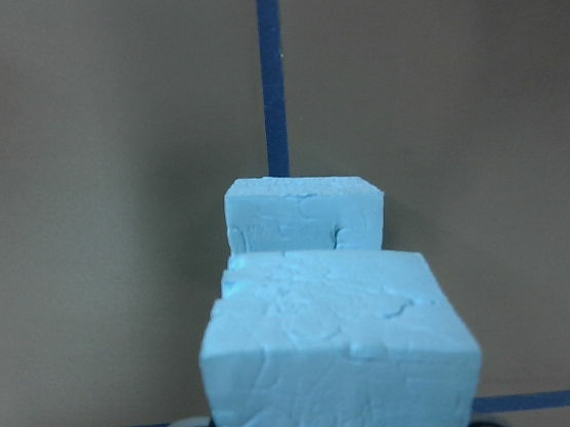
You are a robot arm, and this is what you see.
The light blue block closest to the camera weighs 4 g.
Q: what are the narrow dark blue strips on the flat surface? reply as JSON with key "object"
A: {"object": "line"}
Q: How far does the held block at (341, 366) sit from the spot at (468, 162)? [mm] Use a full sentence.
A: As the crow flies, the spot at (468, 162) to the held block at (341, 366) is 155 mm.
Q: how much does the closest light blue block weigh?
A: 4 g
Q: Quick one: depth of the spot at (91, 99)? [mm] Use a full sentence.
A: The distance between the lens and the spot at (91, 99) is 221 mm.
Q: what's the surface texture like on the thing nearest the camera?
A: Its surface is creased and cracked, with small wrinkles and dents.
Q: how far away is the spot at (18, 298) from the camera in this shot
[mm] Use a full sentence.
A: The estimated depth of the spot at (18, 298) from the camera is 238 mm.
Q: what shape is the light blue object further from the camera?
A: It's a rectangular block with slightly rounded corners.
Q: In terms of depth, which comes first from the camera: the held block at (341, 366) or the spot at (126, 115)? Use a full sentence.
A: Weighing the held block at (341, 366) against the spot at (126, 115) for camera distance, the nearer is the held block at (341, 366).
